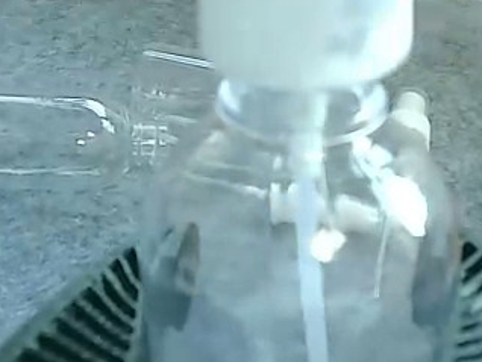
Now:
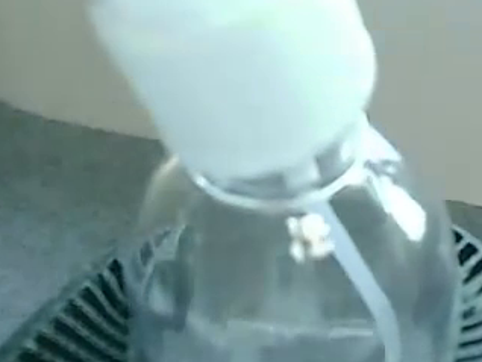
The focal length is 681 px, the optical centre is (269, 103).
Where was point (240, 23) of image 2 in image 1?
moved
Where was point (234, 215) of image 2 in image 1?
moved
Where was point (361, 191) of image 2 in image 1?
moved
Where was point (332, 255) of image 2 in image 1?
moved
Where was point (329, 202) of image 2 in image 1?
moved
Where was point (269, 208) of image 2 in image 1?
moved
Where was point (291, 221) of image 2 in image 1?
moved
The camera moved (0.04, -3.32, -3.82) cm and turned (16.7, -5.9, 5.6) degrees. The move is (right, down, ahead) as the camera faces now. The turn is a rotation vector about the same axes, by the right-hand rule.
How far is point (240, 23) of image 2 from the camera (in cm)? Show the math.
Same point in image 1: it moved, so can't triangulate
Estimated depth ≈ 6.8 cm
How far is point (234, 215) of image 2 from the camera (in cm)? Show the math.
Same point in image 1: it moved, so can't triangulate
Estimated depth ≈ 8.7 cm
